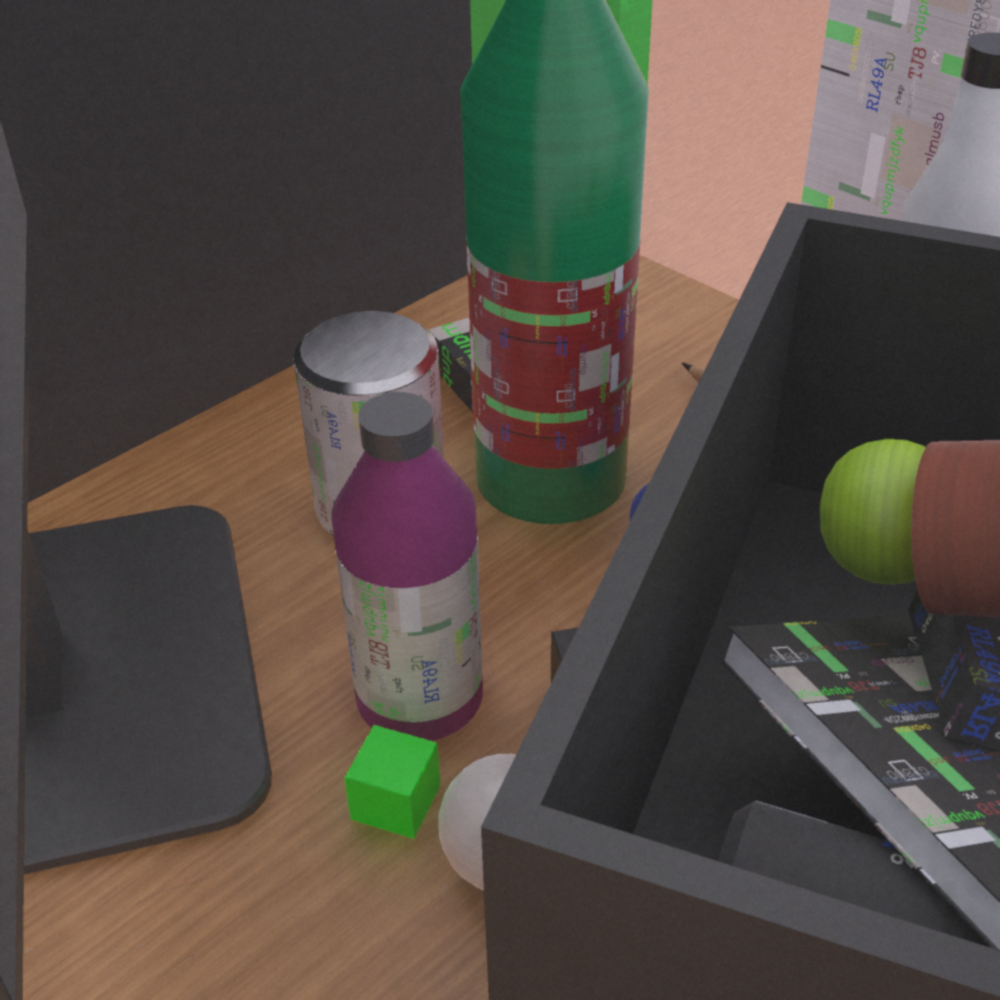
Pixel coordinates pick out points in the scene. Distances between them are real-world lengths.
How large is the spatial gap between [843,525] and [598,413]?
0.595ft

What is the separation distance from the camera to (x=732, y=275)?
2.534m

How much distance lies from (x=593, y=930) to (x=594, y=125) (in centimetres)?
35.2

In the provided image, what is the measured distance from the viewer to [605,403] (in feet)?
2.251

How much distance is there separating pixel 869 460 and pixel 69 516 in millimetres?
445

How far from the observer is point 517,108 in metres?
0.580

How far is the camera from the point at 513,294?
638 mm

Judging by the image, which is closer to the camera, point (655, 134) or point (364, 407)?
point (364, 407)

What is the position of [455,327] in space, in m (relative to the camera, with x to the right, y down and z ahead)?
(-0.028, -0.110, 0.833)

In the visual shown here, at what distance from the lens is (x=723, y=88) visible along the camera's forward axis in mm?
3207

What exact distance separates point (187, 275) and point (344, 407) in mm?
306

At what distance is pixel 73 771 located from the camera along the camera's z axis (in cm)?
59.1

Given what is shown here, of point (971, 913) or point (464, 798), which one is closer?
point (971, 913)

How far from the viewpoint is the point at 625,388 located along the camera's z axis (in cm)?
69.6

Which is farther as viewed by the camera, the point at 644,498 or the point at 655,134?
the point at 655,134

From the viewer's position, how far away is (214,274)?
0.918m

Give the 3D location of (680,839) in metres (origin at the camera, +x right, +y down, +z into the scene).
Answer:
(0.078, 0.147, 0.566)

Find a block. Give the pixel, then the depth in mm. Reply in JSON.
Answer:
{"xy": [393, 781], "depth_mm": 558}
